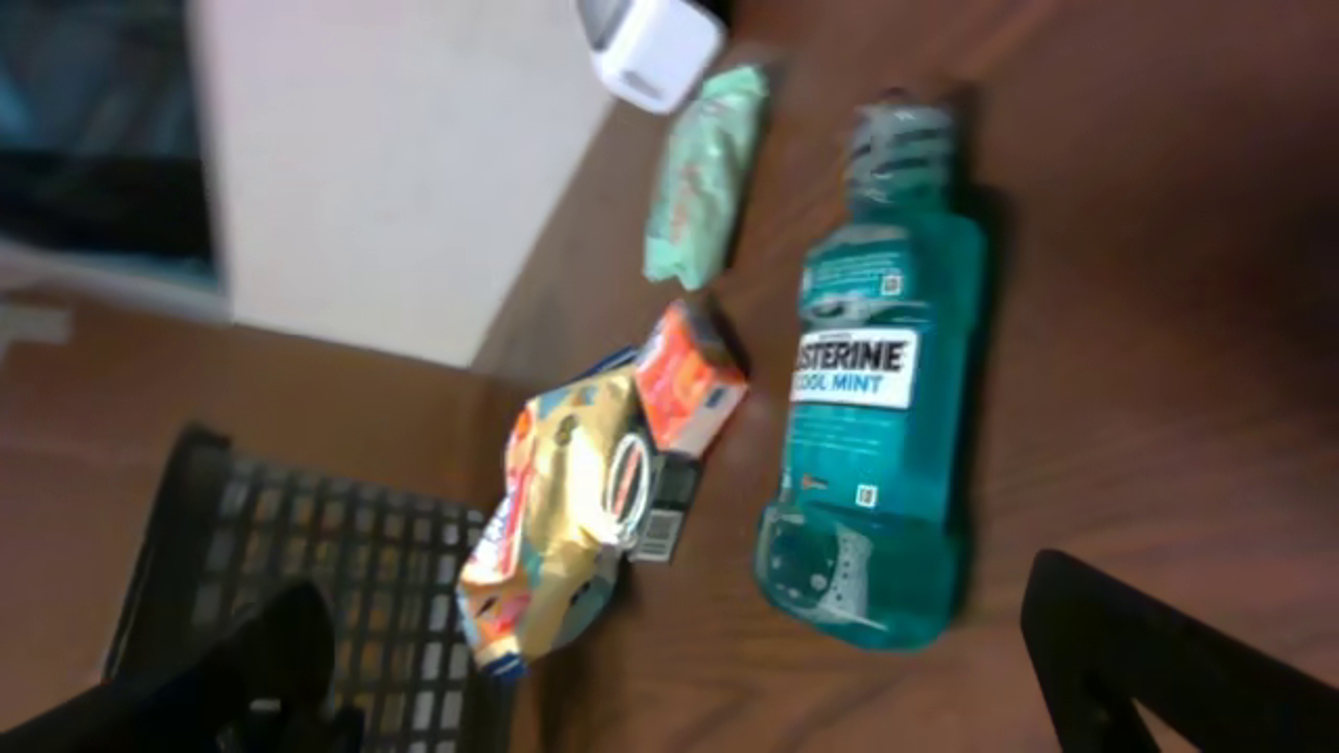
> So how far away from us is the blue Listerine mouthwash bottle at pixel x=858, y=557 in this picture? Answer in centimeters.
About 19.9 cm.
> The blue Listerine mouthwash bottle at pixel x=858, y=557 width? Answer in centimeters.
About 5.5 cm, judging by the image.
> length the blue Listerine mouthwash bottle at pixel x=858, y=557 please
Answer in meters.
It comes to about 0.171 m.
